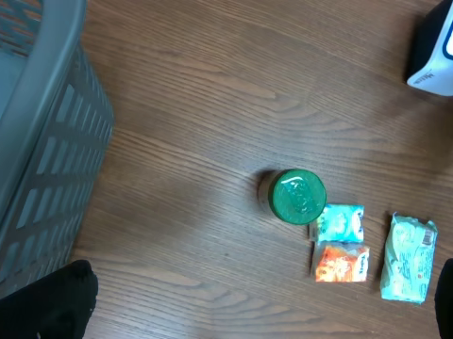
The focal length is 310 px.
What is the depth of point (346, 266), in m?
0.41
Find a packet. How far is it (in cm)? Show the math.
Position in the image: (412, 234)
Endpoints: (402, 300), (414, 218)
Apparent size = √((414 − 402)² + (300 − 218)²) = 83 px
Real size ≈ 11.8 cm
Distance from the camera = focal length × real size ÷ apparent size = 310 × 11.8 ÷ 83 = 44.1 cm
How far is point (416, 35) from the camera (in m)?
0.48
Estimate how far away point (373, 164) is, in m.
0.46
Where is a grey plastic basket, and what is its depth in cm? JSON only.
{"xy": [29, 121], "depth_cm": 13.4}
